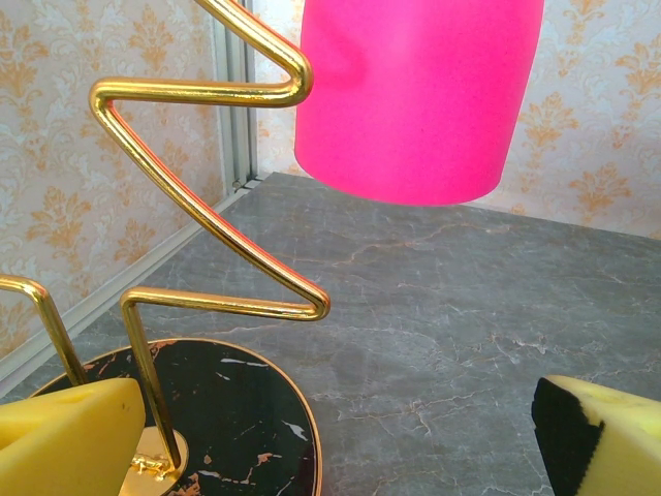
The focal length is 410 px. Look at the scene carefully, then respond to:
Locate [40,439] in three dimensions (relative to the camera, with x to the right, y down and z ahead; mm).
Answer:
(-48, 32, 67)

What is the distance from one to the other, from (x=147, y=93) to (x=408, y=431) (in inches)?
8.02

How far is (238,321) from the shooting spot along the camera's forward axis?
28.4cm

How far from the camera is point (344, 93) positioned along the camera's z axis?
0.12 meters

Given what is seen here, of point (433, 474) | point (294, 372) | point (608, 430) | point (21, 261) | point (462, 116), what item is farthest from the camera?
point (21, 261)

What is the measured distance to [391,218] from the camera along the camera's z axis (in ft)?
1.41

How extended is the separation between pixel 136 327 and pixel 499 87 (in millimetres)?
134

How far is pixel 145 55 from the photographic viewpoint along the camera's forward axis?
0.38 m

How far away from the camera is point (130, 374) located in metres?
0.21

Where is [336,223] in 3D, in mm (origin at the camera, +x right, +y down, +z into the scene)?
(11, -26, 412)

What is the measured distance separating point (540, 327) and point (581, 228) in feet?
0.64

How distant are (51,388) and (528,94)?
1.538 feet

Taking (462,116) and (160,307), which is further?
(160,307)

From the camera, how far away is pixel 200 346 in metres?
0.23

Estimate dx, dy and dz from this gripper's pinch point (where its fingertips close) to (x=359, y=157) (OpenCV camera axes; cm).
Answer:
(1.0, -6.4, 3.8)

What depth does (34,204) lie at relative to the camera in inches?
11.94

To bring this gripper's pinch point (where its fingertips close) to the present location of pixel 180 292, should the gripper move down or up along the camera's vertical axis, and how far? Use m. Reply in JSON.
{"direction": "up", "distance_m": 0.022}

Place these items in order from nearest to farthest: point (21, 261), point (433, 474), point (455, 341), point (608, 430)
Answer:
point (608, 430) → point (433, 474) → point (455, 341) → point (21, 261)

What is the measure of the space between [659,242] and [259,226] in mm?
410

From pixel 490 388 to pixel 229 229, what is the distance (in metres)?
0.21

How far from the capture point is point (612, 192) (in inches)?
17.01

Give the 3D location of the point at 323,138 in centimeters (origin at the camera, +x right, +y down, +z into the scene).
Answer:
(-0.1, -3.7, 13.7)

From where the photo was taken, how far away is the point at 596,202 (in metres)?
0.44

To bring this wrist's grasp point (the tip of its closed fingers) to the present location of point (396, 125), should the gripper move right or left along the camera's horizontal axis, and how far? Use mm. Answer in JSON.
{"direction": "right", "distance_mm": 20}

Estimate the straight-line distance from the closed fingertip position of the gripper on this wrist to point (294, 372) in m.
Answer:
0.16

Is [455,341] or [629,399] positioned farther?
[455,341]

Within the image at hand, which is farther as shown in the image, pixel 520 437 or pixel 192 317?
pixel 192 317
